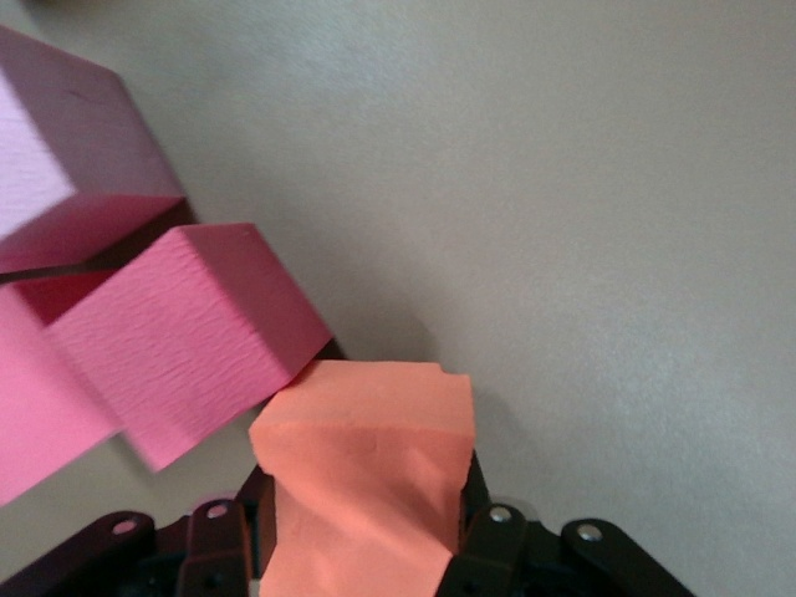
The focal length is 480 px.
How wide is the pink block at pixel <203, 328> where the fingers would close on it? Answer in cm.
7.9 cm
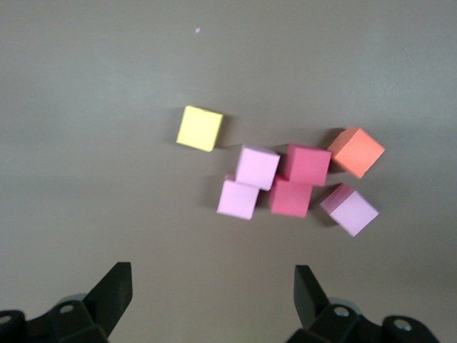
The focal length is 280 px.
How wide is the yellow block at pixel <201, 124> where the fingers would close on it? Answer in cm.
6.2 cm
